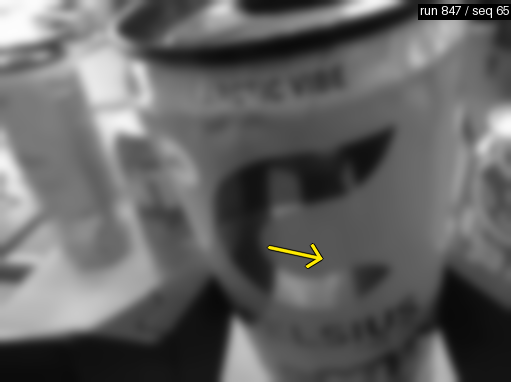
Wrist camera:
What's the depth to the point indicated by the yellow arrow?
6.6 cm
